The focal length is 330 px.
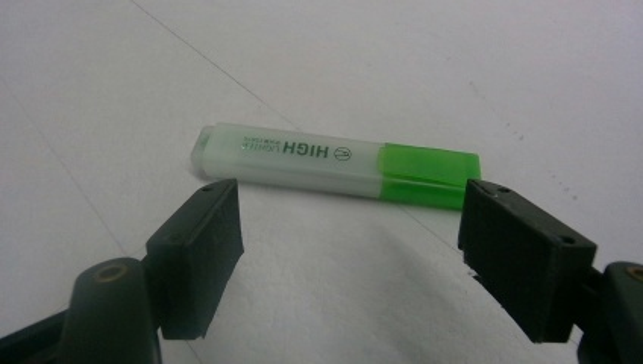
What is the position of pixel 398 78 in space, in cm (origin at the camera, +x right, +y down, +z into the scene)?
(4.3, -5.8, 18.3)

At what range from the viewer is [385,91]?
0.18 m

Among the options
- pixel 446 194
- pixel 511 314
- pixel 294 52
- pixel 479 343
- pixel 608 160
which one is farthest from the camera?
pixel 294 52

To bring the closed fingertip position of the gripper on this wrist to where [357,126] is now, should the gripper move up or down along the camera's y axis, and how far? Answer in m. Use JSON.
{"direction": "up", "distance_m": 0.034}

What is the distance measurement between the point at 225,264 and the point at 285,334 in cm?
4.5

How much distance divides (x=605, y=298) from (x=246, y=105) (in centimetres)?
15.8

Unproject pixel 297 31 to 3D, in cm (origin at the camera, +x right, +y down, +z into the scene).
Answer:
(-1.4, -9.5, 20.7)

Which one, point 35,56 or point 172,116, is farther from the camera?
point 35,56

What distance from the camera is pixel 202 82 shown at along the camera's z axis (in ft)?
0.60

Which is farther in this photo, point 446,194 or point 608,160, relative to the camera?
point 608,160

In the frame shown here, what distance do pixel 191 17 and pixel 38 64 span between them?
0.09m

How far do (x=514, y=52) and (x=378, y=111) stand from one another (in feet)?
0.33

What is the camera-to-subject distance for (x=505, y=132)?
163mm

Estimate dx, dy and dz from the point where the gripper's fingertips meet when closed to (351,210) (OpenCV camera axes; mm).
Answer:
(4, 6, 28)

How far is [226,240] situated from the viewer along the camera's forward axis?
87mm

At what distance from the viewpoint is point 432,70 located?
0.614ft

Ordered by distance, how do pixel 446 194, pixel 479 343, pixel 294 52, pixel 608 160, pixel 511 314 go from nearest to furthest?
1. pixel 511 314
2. pixel 479 343
3. pixel 446 194
4. pixel 608 160
5. pixel 294 52

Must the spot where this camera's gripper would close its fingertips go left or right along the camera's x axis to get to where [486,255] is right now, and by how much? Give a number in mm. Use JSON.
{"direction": "right", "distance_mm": 35}

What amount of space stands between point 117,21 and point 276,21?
0.346ft

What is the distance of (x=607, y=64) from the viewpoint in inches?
7.51

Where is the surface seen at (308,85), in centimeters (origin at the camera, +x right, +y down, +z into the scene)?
(-0.7, -5.3, 18.1)

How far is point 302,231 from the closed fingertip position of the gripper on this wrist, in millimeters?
31

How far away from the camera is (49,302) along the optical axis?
12.1 cm

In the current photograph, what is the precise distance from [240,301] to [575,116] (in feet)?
0.61

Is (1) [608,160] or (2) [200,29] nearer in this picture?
(1) [608,160]

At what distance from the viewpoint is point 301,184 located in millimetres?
139

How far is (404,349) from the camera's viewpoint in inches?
4.42
